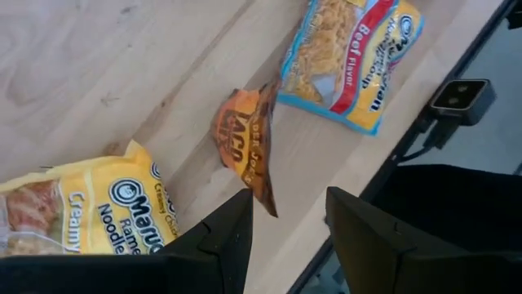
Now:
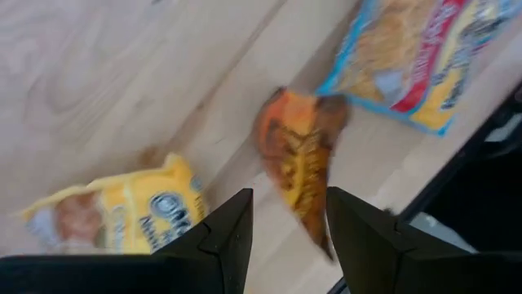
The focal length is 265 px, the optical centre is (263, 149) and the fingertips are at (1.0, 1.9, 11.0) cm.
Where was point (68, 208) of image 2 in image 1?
[24, 196]
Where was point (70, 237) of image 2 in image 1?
[23, 226]
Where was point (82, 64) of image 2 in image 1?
[50, 61]
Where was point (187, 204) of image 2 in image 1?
[146, 191]
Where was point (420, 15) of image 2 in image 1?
[346, 30]
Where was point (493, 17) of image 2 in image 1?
[400, 38]
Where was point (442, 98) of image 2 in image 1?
[370, 100]
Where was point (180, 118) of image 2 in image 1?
[144, 113]
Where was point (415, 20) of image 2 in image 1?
[342, 35]
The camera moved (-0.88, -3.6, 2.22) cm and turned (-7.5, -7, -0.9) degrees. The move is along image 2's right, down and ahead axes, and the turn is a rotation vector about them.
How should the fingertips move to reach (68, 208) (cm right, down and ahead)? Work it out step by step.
Same point in image 1: (24, 196)
Lens distortion: small
Corrected for the turn = (24, 196) rotated by (7.5, 7, 0.9) degrees = (79, 155)
Parallax in y = 155 - 208 = -53 px
Pixels from centre = 155 - 149 = 6 px
Depth = (focal length * move down - pixels from centre * move ahead) / parallax = (265 * (-3.6) - 6 * 2.22) / (-53) = (-954 - 13.32) / (-53) = -967.32 / (-53) = 18.3 cm
Right of the camera = (x - centre x) * depth / focal length = (68 - 263) * 18.3 / 265 = -13.5 cm
Down from the camera = (y - centre y) * depth / focal length = (208 - 149) * 18.3 / 265 = 4.1 cm
Offset = (right, down, depth) - fingertips = (-13.5, 4.1, 18.3) - (1.0, 1.9, 11.0) = (-14.5, 2.2, 7.3) cm
Is that point where the fingertips would close? no
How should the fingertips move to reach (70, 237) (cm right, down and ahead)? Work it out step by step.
Same point in image 1: (23, 226)
Lens distortion: small
Corrected for the turn = (23, 226) rotated by (7.5, 7, 0.9) degrees = (81, 181)
Parallax in y = 181 - 237 = -56 px
Pixels from centre = 181 - 149 = 32 px
Depth = (focal length * move down - pixels from centre * move ahead) / parallax = (265 * (-3.6) - 32 * 2.22) / (-56) = (-954 - 71.04) / (-56) = -1025.04 / (-56) = 18.3 cm
Right of the camera: about -13.5 cm
Down from the camera: about 6.1 cm
Offset = (right, down, depth) - fingertips = (-13.5, 6.1, 18.3) - (1.0, 1.9, 11.0) = (-14.5, 4.2, 7.3) cm
Is that point where the fingertips would close? no
